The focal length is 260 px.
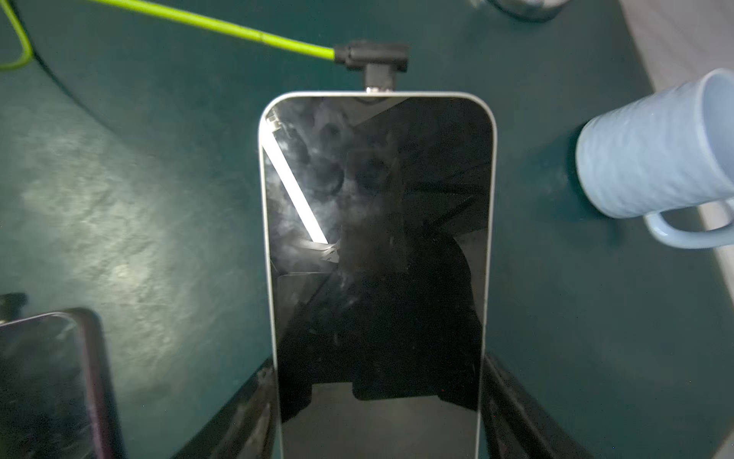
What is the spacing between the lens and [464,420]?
8.9 centimetres

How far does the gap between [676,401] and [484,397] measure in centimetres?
36.3

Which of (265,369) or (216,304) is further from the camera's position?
(216,304)

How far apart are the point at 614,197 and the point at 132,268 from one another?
385 millimetres

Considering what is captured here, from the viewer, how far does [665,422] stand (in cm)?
26.9

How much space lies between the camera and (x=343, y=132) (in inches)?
3.06

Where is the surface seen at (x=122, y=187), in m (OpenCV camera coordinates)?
(-0.154, -0.021, 0.158)

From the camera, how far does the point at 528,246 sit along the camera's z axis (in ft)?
0.80

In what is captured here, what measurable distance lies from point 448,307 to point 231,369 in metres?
0.15

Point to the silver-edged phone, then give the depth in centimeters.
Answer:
[377,238], 8.2 centimeters

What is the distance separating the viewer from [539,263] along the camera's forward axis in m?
0.24

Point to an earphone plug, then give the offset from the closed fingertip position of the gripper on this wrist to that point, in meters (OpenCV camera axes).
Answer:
[373,60], offset (-0.001, -0.101, -0.011)

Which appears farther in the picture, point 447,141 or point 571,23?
point 571,23

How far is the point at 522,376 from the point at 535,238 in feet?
0.38

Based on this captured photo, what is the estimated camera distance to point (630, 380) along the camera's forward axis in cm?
26.1

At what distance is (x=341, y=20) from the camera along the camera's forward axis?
21.6 centimetres

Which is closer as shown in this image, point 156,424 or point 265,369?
point 265,369

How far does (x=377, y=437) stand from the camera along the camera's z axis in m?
0.09

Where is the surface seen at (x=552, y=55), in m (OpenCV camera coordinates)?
(0.199, -0.175, 0.285)
